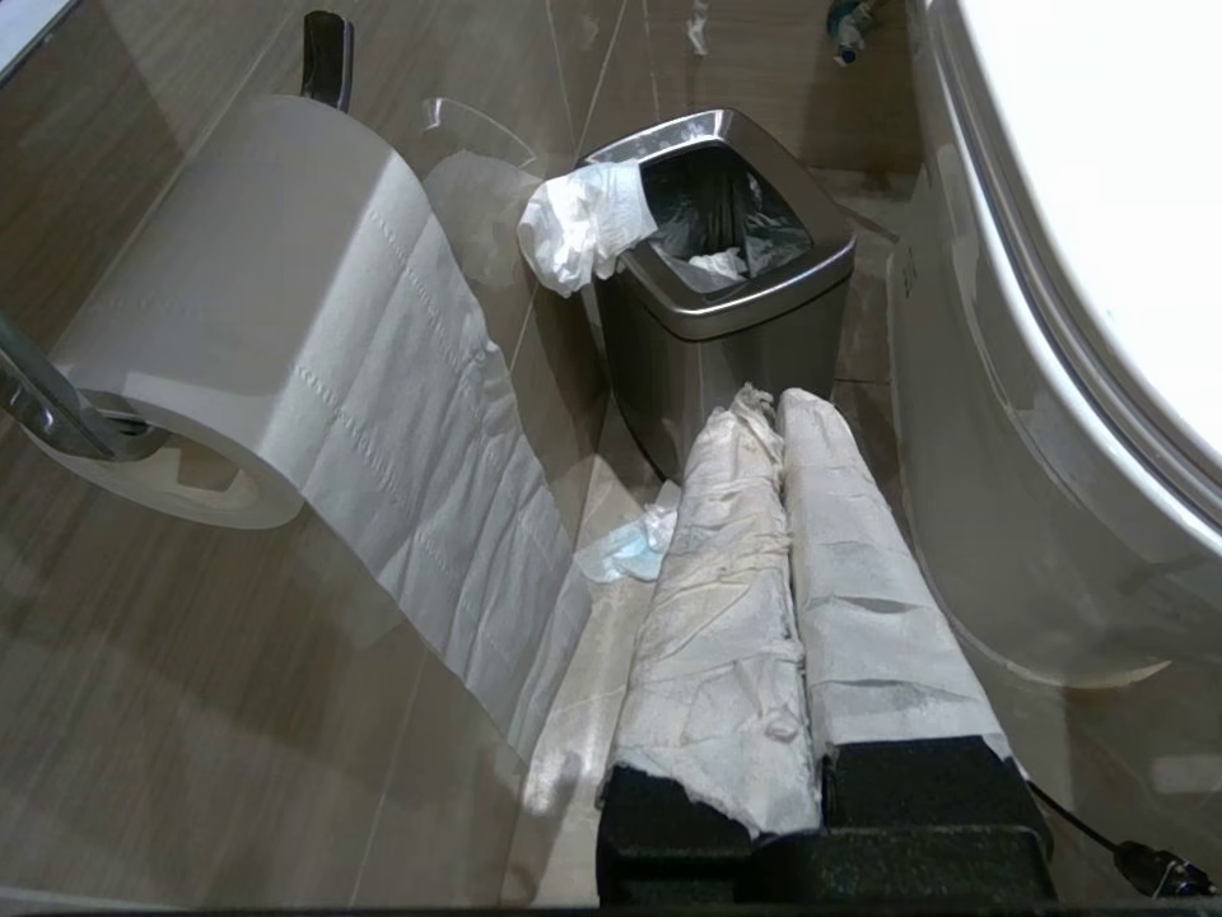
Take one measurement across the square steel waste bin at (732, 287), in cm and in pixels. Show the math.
Actual size ≈ 21.6 cm
Edge pixels: (600, 312), (852, 265)
Size in pixels = √((852 − 600)² + (312 − 265)²) = 256 px
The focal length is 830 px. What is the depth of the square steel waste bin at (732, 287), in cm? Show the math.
Depth = focal length × actual size ÷ size in pixels = 830 × 21.6 ÷ 256 = 70.0 cm
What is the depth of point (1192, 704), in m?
0.681
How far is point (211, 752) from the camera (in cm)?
30.7
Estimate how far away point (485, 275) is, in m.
0.547
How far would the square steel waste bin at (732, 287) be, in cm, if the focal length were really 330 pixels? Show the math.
Depth = focal length × actual size ÷ size in pixels = 330 × 21.6 ÷ 256 = 27.8 cm
